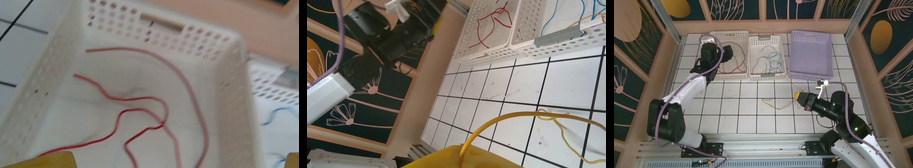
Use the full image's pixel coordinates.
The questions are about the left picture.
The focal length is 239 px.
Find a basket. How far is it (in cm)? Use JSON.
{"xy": [238, 112], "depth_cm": 31.6}
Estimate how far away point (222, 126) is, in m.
0.345
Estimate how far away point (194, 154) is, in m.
0.320
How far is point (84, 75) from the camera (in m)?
0.337
